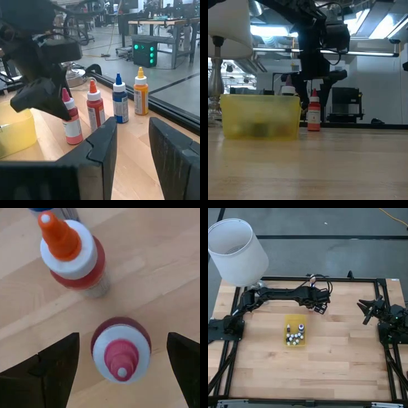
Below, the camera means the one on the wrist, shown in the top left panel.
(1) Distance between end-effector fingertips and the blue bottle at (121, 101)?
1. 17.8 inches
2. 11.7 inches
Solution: 2. 11.7 inches
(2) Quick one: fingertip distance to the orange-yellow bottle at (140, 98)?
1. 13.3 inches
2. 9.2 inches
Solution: 1. 13.3 inches
